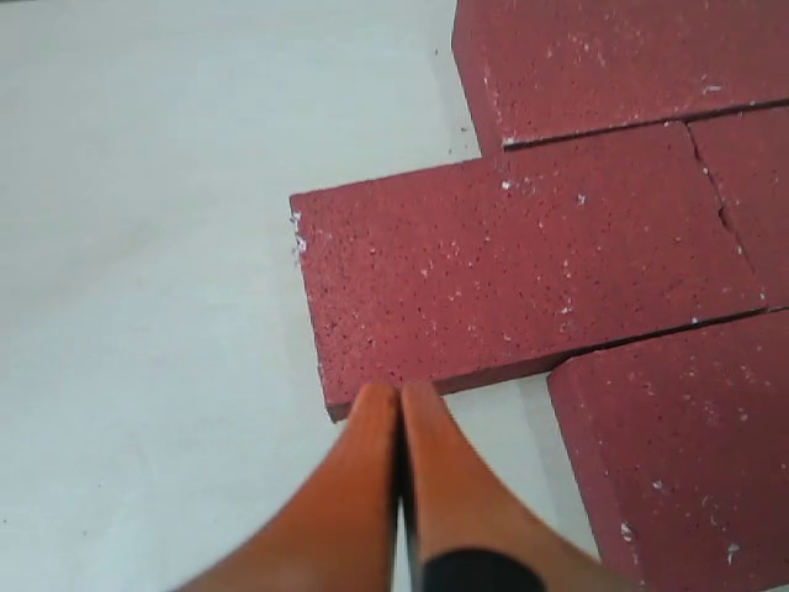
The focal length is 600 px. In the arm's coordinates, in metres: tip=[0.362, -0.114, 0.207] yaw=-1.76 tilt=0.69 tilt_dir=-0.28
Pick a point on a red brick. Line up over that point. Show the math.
Red brick: at (672, 422)
Spot straight below the gripper: (367, 456)
Offset right in the picture: about 0.146 m
Offset up in the picture: about 0.017 m
Picture right, in the arm's axes = (cos(yaw), sin(yaw)) = (cos(-1.76), sin(-1.76)) = (-0.188, -0.982)
Picture up, in the arm's axes = (-sin(yaw), cos(yaw)) = (0.982, -0.188)
Move = offset right * picture right + offset up * picture up = 0.146 * (-0.188, -0.982) + 0.017 * (0.982, -0.188) = (-0.011, -0.147) m
Goal = tip + move = (0.362, -0.114) + (-0.011, -0.147) = (0.351, -0.261) m
Distance to move = sqrt((-0.011)^2 + (-0.147)^2) = 0.147 m
Lined up before the move (within 0.02 m)? 0.147 >= 0.02, so no
